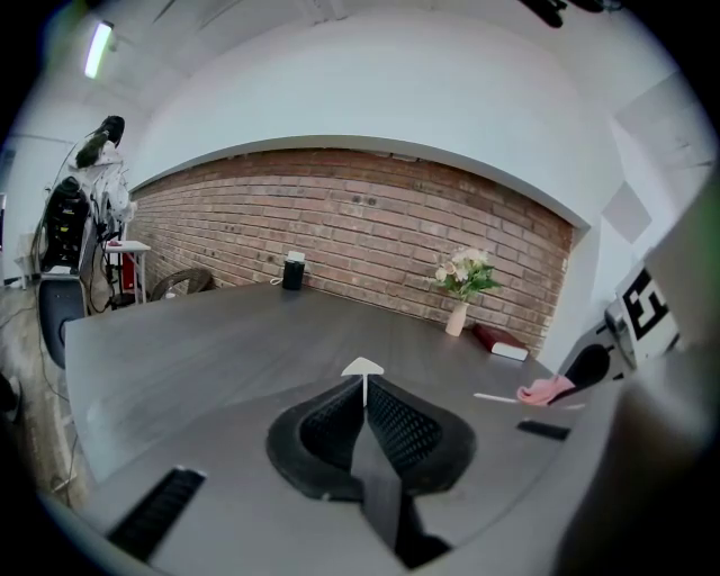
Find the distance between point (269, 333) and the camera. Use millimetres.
334 millimetres
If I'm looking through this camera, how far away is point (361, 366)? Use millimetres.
236 millimetres
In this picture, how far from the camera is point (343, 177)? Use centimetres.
70.1 centimetres
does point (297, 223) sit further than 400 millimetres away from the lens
yes
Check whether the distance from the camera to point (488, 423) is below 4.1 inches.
no
